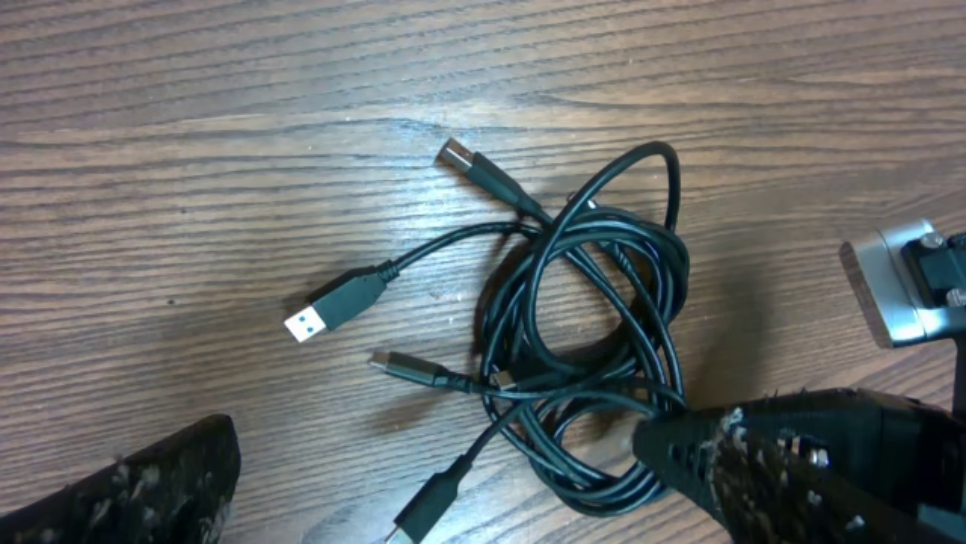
Sideways adjustment for the USB plug at x=313, y=321, in m? -> Lining my fingers up with the USB plug at x=313, y=321 takes a sideways move of 0.067 metres to the left.
What is the depth gap between the gripper fingertips and the USB plug at x=313, y=321, along the approach direction only, in m? -> Projected onto the approach axis, the distance from the fingertips to the USB plug at x=313, y=321 comes to 0.094 metres.
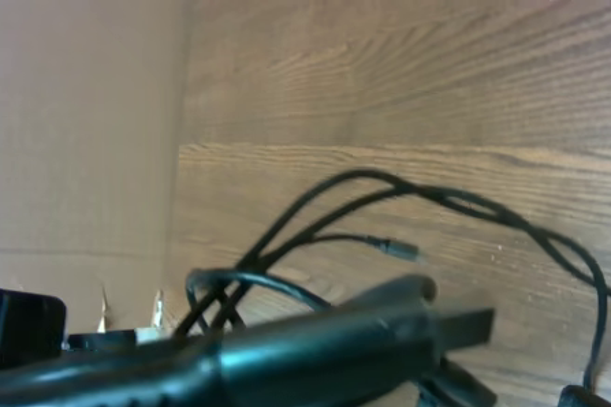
Sideways adjustment for the small plug at x=401, y=251, in m? -> Lining my fingers up with the small plug at x=401, y=251 takes a sideways move of 0.051 metres to the right.
What is the depth gap between the gripper fingertips and the small plug at x=401, y=251, along the approach direction only, in m? -> Projected onto the approach axis, the distance from the fingertips to the small plug at x=401, y=251 comes to 0.339 metres.
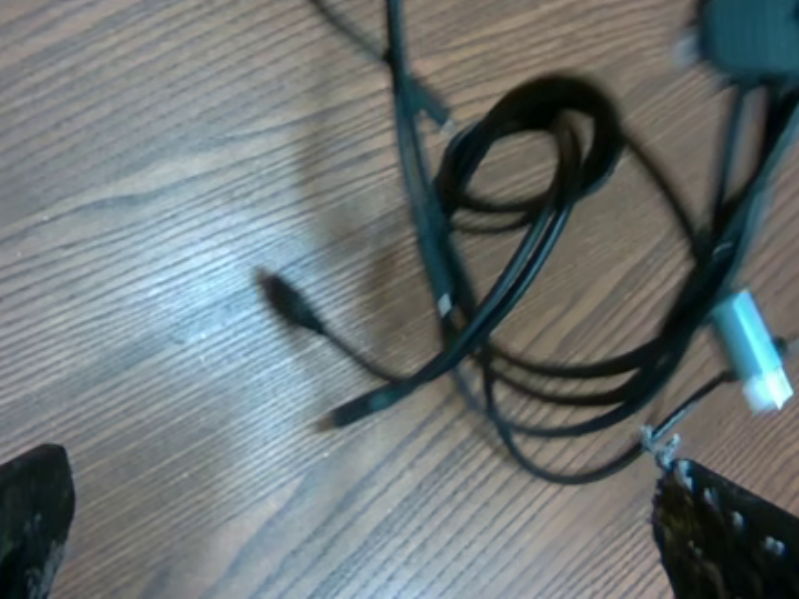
Sideways adjustment for the loose coil at x=519, y=181, in m? -> Lining my fingers up with the loose coil at x=519, y=181 takes a sideways move of 0.084 metres to the right.
What is the depth gap between the gripper fingertips and the loose coil at x=519, y=181, along the approach direction only, in m? -> Projected onto the approach axis, the distance from the fingertips to the loose coil at x=519, y=181 comes to 0.262 metres.
